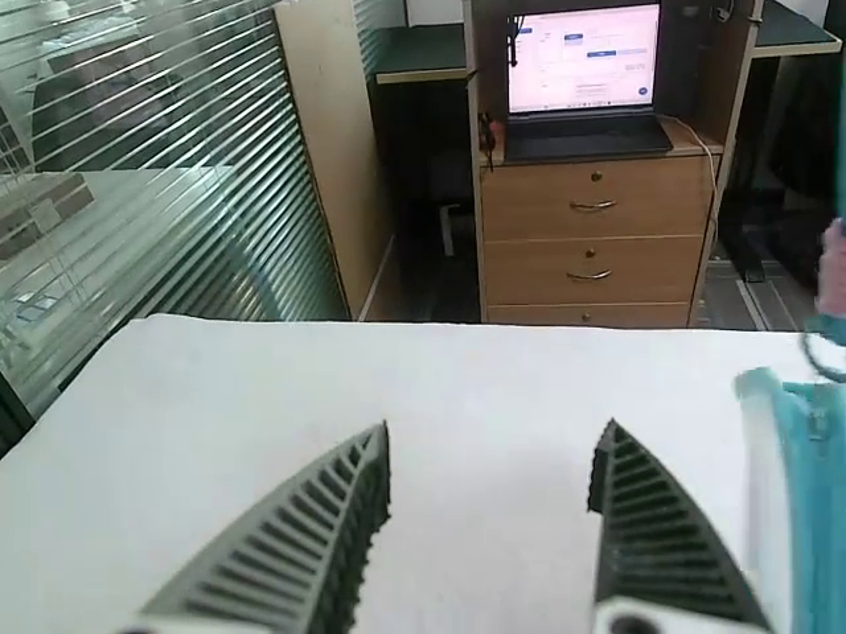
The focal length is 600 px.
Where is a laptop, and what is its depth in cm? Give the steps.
Position in the image: (583, 65)
Endpoints: (509, 90), (653, 78)
Size in pixels = sqrt((653 - 509)^2 + (90 - 78)^2) = 144 px
True size: about 31.7 cm
Depth = focal length * true size / size in pixels = 600 * 31.7 / 144 = 132.1 cm
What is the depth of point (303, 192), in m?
1.19
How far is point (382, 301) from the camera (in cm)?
158.9
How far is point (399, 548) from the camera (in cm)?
41.7
